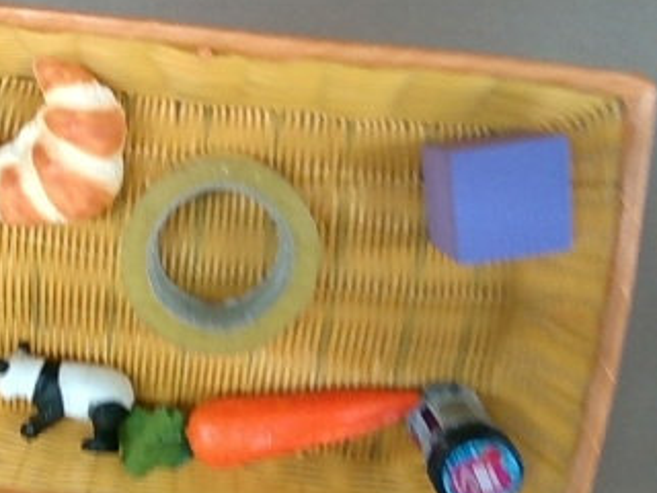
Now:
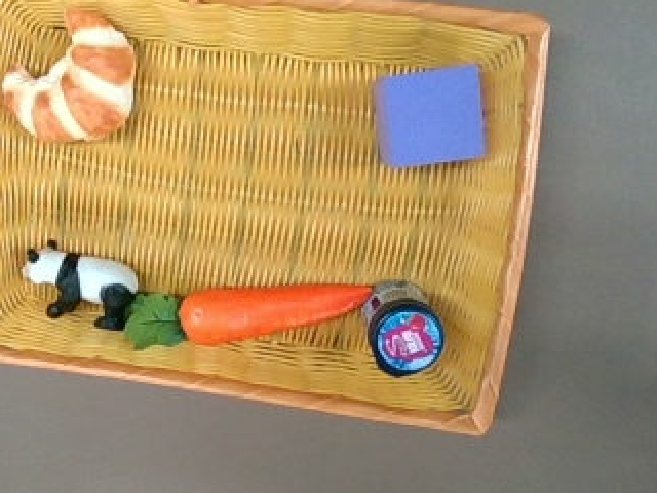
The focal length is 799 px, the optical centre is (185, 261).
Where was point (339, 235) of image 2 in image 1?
[379, 328]
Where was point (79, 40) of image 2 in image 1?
[54, 100]
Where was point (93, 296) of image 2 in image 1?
[79, 414]
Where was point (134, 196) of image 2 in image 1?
[125, 284]
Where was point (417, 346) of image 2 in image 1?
[491, 482]
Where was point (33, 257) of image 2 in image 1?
[2, 367]
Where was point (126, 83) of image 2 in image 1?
[115, 154]
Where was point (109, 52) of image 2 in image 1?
[95, 118]
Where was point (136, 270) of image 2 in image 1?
[130, 375]
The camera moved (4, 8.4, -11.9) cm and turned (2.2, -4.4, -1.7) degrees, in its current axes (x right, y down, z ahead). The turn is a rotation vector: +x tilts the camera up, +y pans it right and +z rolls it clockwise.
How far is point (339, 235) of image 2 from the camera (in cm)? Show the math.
In image 1: (379, 328)
Lens distortion: small
Without the rotation = (379, 328) rotated by (-2.2, 4.4, 1.7) degrees = (444, 368)
Disparity in y = 368 - 235 = 133 px
Pixels from centre = 368 - 261 = 107 px
Depth = (focal length * move down - pixels from centre * move ahead) / disparity = (799 * 8.4 - 107 * (-11.9)) / 133 = (6711.6 - (-1273.3)) / 133 = 7984.9 / 133 = 60.0 cm
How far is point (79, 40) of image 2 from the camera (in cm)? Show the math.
In image 1: (54, 100)
Lens distortion: small
Without the rotation = (54, 100) rotated by (-2.2, 4.4, 1.7) degrees = (121, 130)
Disparity in y = 130 - 40 = 90 px
Pixels from centre = 130 - 261 = -131 px
Depth = (focal length * move down - pixels from centre * move ahead) / disparity = (799 * 8.4 - (-131) * (-11.9)) / 90 = (6711.6 - 1558.9) / 90 = 5152.7 / 90 = 57.3 cm
